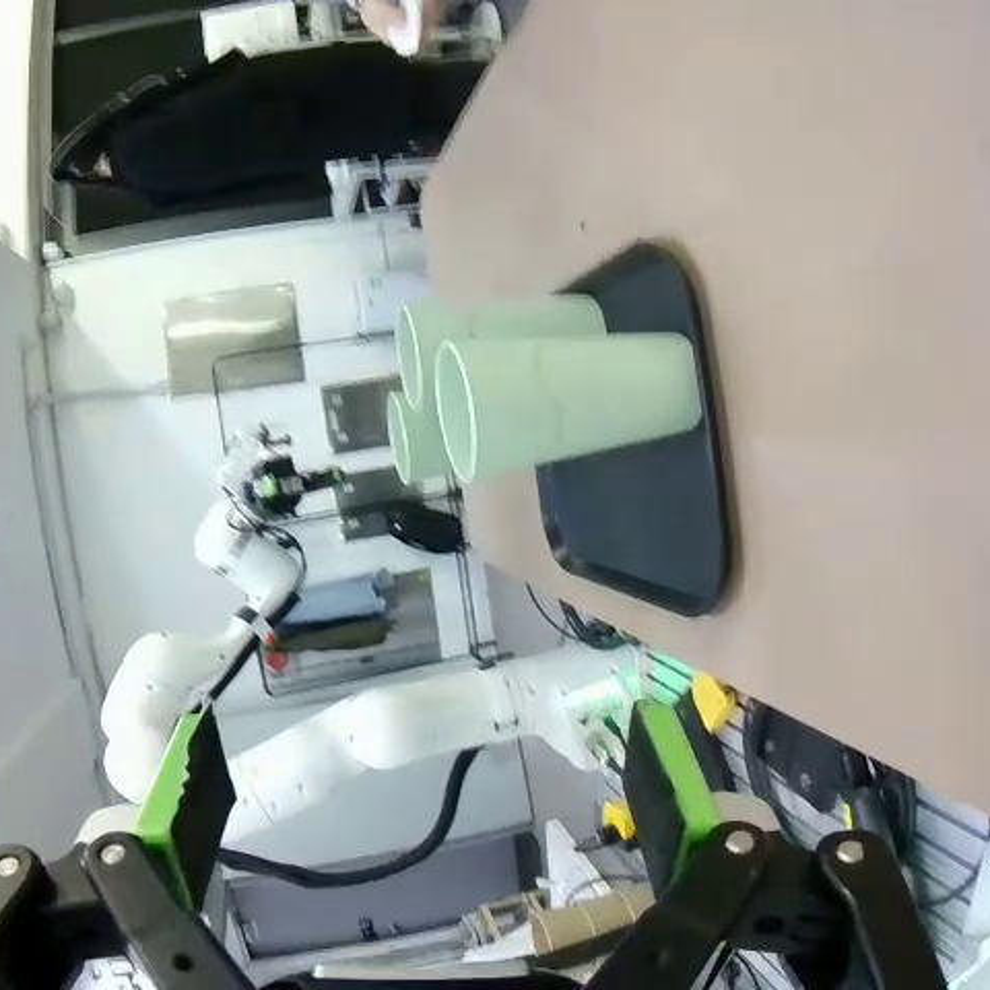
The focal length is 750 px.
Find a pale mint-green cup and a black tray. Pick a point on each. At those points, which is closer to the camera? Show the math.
Pale mint-green cup: at (522, 403), depth ≈ 41.5 cm
Black tray: at (634, 514), depth ≈ 58.2 cm
Comparison: 41.5 < 58.2
Closer to the camera: pale mint-green cup
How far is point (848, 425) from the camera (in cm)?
32.4
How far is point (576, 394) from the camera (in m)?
0.42
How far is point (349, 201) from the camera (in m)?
3.42
